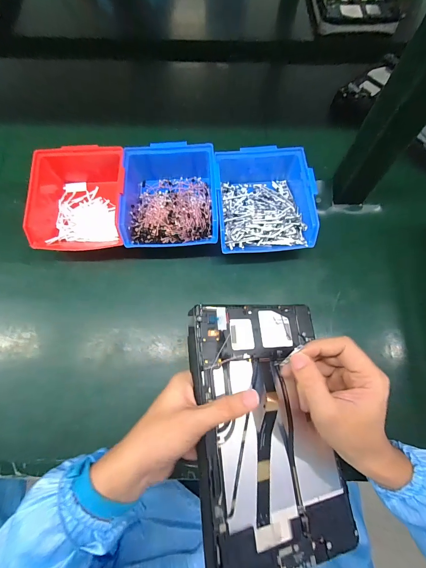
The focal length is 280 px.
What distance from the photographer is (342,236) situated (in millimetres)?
405

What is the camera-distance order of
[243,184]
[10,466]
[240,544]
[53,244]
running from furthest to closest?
[243,184], [53,244], [10,466], [240,544]

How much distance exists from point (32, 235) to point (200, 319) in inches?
9.66

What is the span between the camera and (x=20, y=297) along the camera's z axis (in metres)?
0.377

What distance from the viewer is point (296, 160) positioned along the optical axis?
0.384 m

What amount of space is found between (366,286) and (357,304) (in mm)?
34

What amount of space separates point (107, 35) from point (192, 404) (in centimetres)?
122.4

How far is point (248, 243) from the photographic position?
0.378 m

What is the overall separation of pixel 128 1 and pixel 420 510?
56.52 inches

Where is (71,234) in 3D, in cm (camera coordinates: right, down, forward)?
(-20.0, -6.9, 40.0)

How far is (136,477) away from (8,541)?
0.384 feet

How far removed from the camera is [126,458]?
0.799 feet

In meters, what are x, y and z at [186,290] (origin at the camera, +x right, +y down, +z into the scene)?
(-0.036, 0.009, 0.385)

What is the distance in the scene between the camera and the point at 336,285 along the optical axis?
0.385 metres

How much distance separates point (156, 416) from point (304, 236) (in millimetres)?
275

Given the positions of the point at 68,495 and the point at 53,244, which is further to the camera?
the point at 53,244

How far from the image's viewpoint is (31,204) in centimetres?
35.5

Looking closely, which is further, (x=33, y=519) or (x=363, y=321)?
(x=363, y=321)

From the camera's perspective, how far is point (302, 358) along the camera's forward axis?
10.67 inches

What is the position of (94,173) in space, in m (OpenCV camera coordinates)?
(-0.180, -0.167, 0.429)

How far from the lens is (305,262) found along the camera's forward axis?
1.300 ft

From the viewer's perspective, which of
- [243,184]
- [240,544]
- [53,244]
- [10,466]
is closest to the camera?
[240,544]

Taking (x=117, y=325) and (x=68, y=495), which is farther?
(x=117, y=325)
